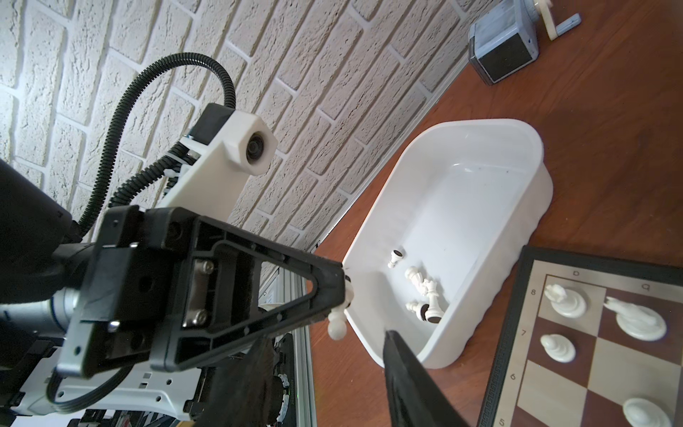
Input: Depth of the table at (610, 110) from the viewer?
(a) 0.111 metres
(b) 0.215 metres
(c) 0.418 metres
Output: b
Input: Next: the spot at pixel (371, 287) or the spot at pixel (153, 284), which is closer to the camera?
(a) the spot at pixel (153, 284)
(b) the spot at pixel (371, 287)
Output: a
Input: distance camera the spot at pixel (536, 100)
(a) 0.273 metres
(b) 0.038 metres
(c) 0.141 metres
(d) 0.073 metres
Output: a
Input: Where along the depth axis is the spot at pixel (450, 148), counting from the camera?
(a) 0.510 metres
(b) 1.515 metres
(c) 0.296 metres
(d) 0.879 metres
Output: c
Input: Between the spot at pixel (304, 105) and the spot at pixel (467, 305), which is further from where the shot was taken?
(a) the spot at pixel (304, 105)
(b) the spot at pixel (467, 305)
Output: a
